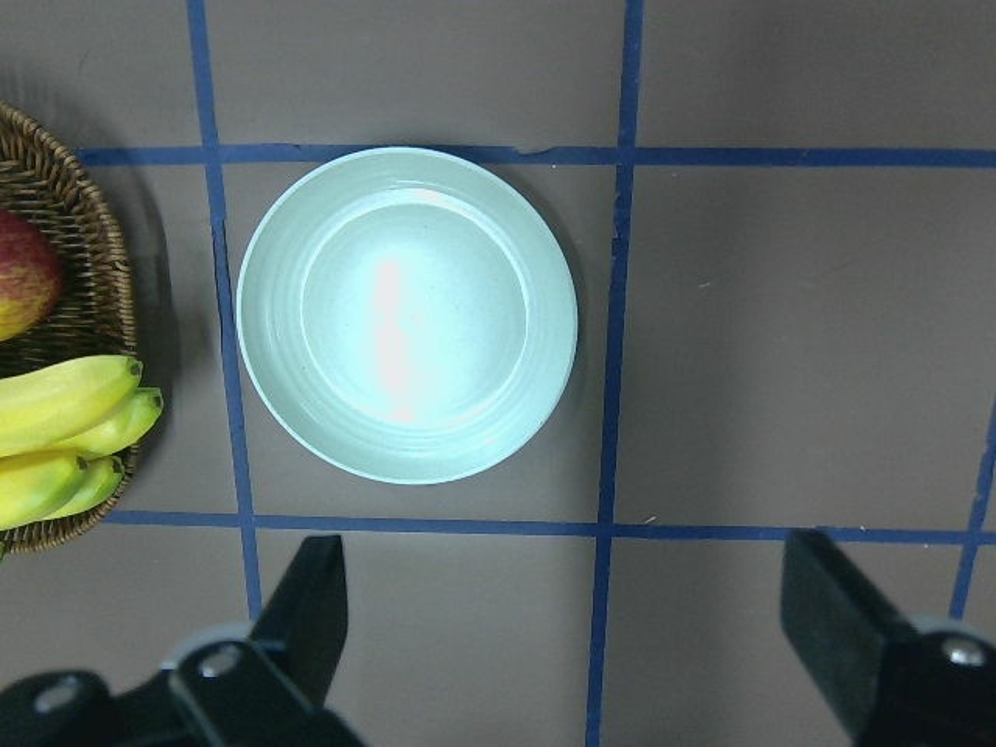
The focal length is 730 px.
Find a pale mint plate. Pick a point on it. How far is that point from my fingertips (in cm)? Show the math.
Where the fingertips would meet: pixel (562, 547), depth ~ 15.9 cm
Pale mint plate: pixel (406, 307), depth ~ 43.4 cm
Forward = object depth - fingertip depth = 43.4 - 15.9 = 27.5 cm
Right of the fingertips ~ -7.3 cm
Down from the fingertips ~ -7.7 cm
Straight-line distance = sqrt(forward**2 + right**2 + down**2) = sqrt(27.5**2 + (-7.3)**2 + (-7.7)**2) = 29.5 cm
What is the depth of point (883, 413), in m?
0.448
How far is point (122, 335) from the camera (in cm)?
41.8
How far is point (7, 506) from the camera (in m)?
0.376
